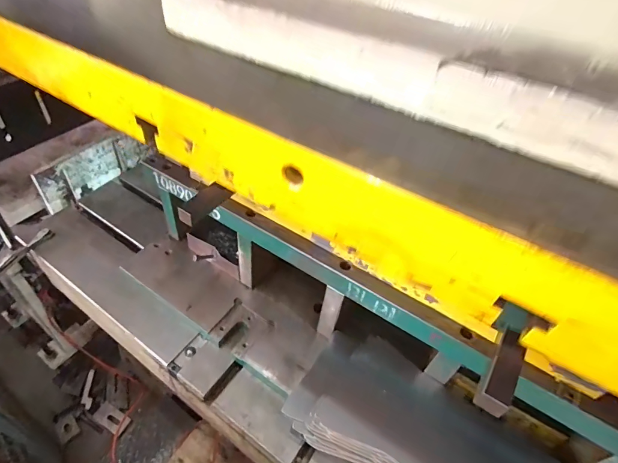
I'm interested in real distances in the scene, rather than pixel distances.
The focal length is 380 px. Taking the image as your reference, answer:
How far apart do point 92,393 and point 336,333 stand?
137.3 cm

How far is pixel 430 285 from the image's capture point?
0.336 meters

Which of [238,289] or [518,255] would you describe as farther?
[238,289]

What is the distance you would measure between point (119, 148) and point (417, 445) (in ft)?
3.662

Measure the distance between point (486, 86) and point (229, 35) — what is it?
10.92 inches

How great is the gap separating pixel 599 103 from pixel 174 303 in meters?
0.780

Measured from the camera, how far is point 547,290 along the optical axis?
0.919 feet

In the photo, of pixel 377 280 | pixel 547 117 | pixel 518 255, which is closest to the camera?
pixel 518 255

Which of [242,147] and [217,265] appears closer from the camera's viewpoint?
[242,147]

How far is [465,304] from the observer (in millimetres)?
324

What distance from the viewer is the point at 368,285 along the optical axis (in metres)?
0.643

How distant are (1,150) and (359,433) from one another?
49.36 inches

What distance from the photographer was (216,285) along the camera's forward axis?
0.855 meters

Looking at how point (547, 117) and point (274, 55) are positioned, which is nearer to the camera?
point (547, 117)

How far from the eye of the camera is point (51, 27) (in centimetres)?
189.4

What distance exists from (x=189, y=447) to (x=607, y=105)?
1338mm

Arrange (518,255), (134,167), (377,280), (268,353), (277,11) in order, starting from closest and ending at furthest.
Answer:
(518,255) → (277,11) → (377,280) → (268,353) → (134,167)

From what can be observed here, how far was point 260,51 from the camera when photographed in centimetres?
41.8

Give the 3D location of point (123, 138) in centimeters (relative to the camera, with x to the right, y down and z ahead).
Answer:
(-58.3, -29.2, 112.8)

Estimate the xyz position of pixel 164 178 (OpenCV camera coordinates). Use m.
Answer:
(-0.320, -0.116, 0.800)

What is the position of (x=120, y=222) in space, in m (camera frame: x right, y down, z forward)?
(-0.510, -0.025, 0.969)

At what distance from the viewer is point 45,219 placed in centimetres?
99.6

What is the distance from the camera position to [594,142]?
31.7cm
